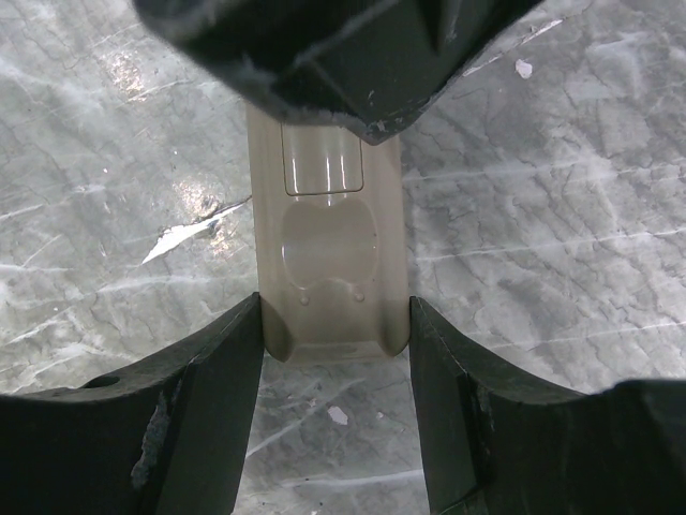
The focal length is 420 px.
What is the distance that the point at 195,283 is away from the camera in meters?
0.152

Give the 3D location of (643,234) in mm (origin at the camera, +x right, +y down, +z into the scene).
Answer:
(108, -8, 153)

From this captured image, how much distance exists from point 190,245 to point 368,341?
73 millimetres

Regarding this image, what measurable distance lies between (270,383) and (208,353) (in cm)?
6.5

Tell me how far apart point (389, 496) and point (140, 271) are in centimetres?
12.3

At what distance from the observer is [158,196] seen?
151 millimetres

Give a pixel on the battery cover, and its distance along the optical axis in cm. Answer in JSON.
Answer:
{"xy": [323, 161], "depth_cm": 12.8}

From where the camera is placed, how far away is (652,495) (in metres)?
0.032

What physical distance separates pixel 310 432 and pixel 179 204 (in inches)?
3.77

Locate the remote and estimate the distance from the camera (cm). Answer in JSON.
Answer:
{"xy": [327, 247], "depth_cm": 13.1}

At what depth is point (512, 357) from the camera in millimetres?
154

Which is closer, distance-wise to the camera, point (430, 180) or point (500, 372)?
point (500, 372)

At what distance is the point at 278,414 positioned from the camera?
0.154 metres

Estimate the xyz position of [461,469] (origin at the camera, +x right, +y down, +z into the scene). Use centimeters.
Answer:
(2.0, 3.8, 7.4)

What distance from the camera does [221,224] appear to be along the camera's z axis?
0.497 feet

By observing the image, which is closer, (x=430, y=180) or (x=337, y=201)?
(x=337, y=201)

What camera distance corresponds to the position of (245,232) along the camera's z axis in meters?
0.152

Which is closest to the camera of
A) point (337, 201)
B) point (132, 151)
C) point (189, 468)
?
point (189, 468)

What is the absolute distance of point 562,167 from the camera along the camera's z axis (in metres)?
0.152
